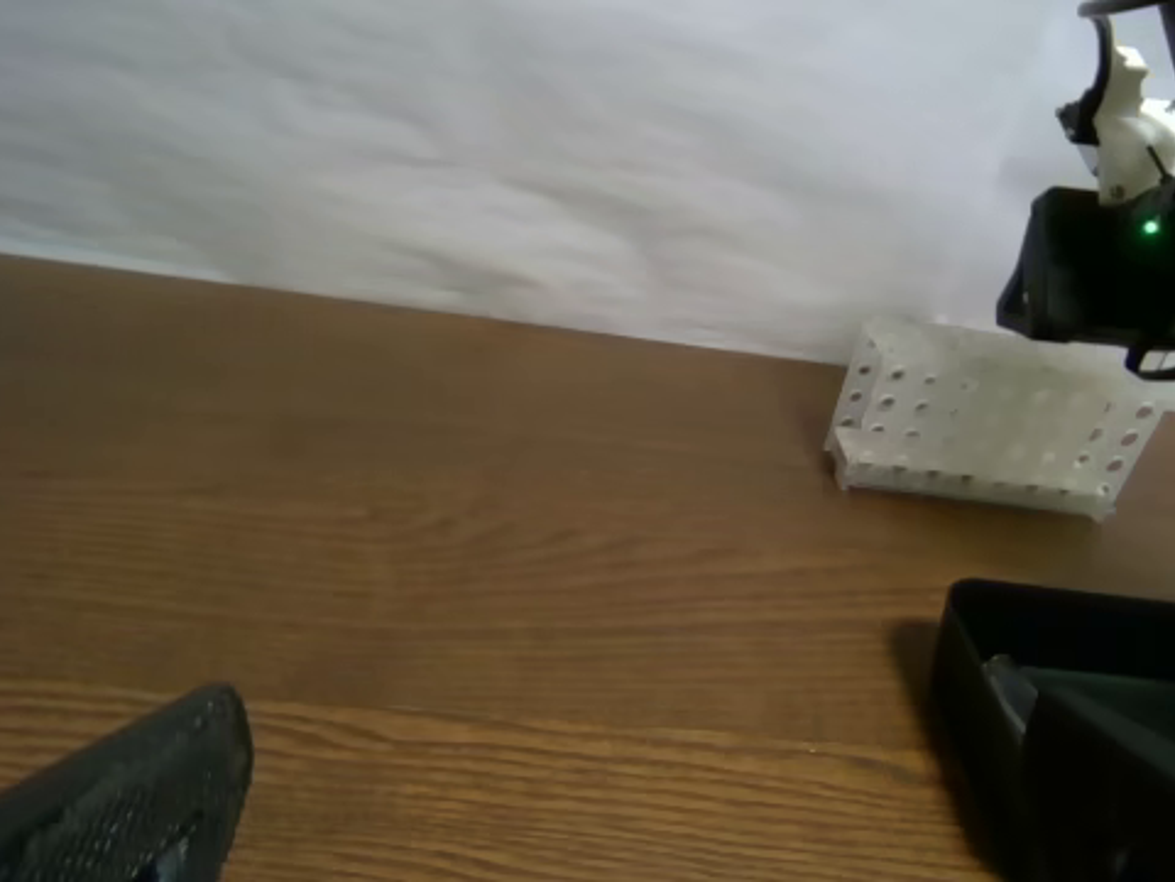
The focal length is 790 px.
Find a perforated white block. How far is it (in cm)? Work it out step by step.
Location: (985, 417)
Edge pixels: (841, 399), (1147, 438)
Size in the image = √((1147 − 841)² + (438 − 399)²) = 308 px
Real size ≈ 18.4 cm
Depth = focal length × real size / size in the image = 790 × 18.4 / 308 = 47.2 cm
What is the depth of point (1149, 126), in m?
0.36
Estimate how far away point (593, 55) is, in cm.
53.0
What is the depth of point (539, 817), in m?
0.27
